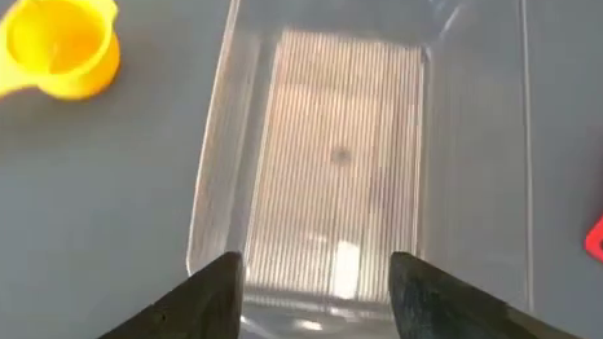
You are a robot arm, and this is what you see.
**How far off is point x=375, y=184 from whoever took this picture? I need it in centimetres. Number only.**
30.6

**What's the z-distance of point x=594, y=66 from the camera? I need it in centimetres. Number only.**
35.7

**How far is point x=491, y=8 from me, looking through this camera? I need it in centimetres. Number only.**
36.5

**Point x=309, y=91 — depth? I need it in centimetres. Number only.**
32.4

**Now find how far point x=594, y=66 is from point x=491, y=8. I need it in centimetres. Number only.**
9.5

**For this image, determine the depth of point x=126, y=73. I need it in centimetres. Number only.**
31.5

